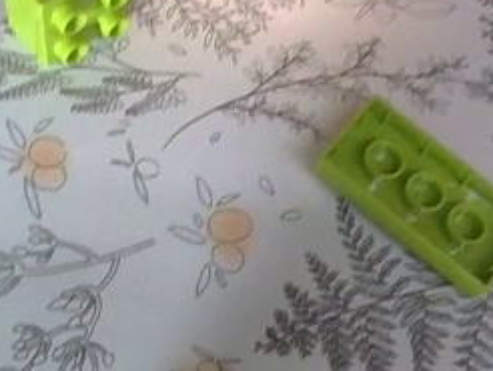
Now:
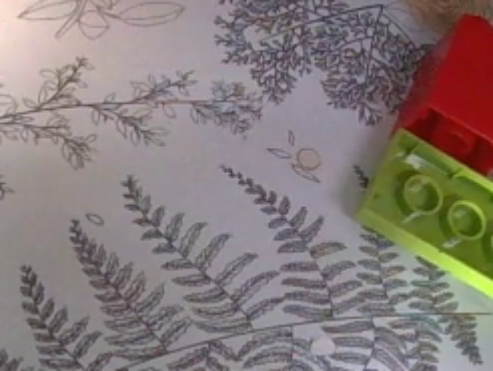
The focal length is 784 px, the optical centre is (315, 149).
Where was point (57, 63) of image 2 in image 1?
[357, 39]
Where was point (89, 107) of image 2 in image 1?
[384, 77]
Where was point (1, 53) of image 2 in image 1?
[313, 28]
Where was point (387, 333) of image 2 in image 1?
out of view
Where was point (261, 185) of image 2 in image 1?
out of view
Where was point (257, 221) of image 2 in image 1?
out of view
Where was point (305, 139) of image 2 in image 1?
out of view
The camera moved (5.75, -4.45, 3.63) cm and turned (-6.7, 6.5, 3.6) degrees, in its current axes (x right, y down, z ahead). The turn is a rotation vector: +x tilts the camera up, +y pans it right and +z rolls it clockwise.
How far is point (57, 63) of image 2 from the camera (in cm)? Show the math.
Match in image 1: (357, 39)
Lens distortion: small
Without the rotation = (357, 39) rotated by (6.7, -6.5, -3.6) degrees = (258, -56)
Disparity in x = 258 − 57 = 201 px
Pixels from centre = 258 − 315 = -57 px
Depth = (focal length × move right − pixels from centre × move ahead) / disparity = (784 × 5.75 − (-57) × 3.63) / 201 = (4508 − (-206.91)) / 201 = 4714.91 / 201 = 23.5 cm
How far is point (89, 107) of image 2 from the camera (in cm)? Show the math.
Match in image 1: (384, 77)
Lens distortion: small
Without the rotation = (384, 77) rotated by (6.7, -6.5, -3.6) degrees = (288, -18)
Disparity in x = 288 − 89 = 199 px
Pixels from centre = 288 − 315 = -27 px
Depth = (focal length × move right − pixels from centre × move ahead) / disparity = (784 × 5.75 − (-27) × 3.63) / 199 = (4508 − (-98.01)) / 199 = 4606.01 / 199 = 23.1 cm
